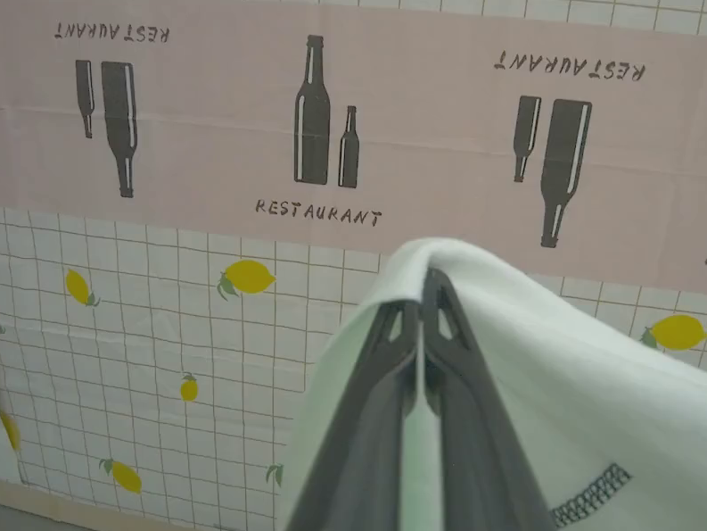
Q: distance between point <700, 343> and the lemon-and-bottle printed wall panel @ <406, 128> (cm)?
48.8 cm.

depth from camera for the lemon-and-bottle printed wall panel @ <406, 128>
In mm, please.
560 mm.

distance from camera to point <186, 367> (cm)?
73.5 cm.

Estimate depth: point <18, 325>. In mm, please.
791 mm.

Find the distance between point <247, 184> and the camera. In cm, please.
62.9 cm.

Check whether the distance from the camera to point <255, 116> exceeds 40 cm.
Yep.

